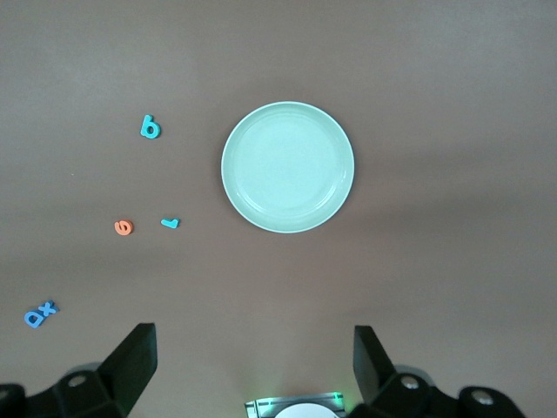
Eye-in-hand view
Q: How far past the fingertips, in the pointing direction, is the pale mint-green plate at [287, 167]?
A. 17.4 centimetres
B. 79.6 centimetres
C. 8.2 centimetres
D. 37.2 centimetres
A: D
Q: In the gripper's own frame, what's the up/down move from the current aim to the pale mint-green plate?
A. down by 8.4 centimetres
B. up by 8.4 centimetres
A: B
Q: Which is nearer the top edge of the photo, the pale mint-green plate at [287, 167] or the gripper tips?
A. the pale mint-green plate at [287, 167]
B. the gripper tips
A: A
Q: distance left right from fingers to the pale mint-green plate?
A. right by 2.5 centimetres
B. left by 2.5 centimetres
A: A
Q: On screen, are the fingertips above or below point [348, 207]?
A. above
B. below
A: B
